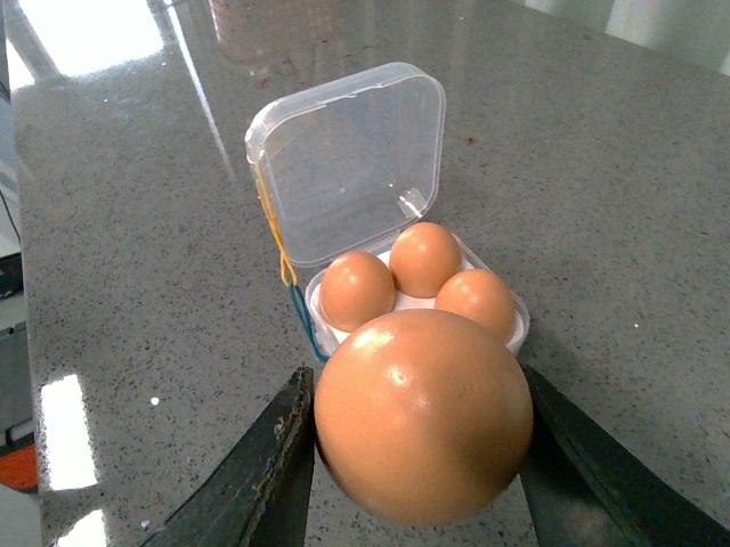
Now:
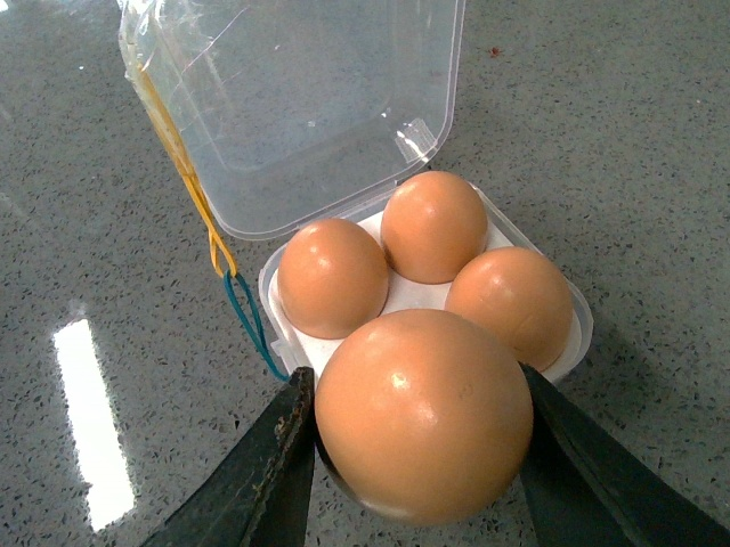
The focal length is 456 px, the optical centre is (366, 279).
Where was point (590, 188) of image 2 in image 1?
[538, 239]
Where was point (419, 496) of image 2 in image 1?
moved
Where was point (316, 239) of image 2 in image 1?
[348, 264]
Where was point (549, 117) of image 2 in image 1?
[510, 189]
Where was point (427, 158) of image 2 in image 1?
[420, 215]
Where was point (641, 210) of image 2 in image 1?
[574, 254]
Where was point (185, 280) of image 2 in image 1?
[240, 301]
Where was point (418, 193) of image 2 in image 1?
[414, 236]
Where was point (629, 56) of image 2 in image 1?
[569, 146]
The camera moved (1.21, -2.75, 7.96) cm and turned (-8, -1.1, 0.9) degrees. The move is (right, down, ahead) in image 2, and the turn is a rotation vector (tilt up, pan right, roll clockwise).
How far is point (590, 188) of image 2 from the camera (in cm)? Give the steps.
Same point in image 1: (538, 239)
Lens distortion: small
With the camera's turn undone = (538, 239) rotated by (8, 1.1, -0.9) degrees = (551, 170)
Parallax in x = 551 - 590 = -39 px
Pixels from centre = 551 - 366 = 185 px
Depth = (focal length × move right - pixels from centre × move ahead) / parallax = (456 × 1.21 - 185 × 7.96) / (-39) = (551.76 - 1472.6) / (-39) = -920.84 / (-39) = 23.6 cm
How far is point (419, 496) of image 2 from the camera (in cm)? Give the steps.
Same point in image 1: it moved, so can't triangulate
Depth by eye ≈ 7.4 cm
